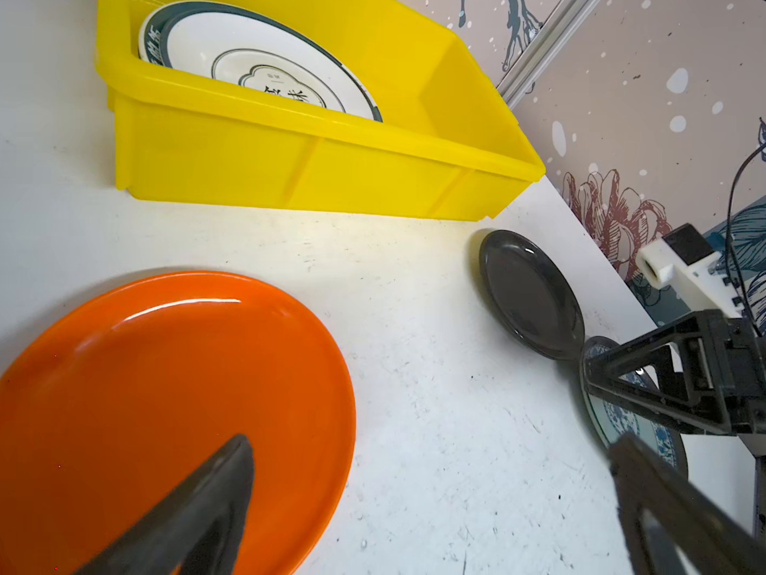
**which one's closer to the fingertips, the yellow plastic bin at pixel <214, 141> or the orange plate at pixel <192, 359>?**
orange plate

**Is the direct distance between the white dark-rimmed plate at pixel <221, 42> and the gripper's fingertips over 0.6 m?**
no

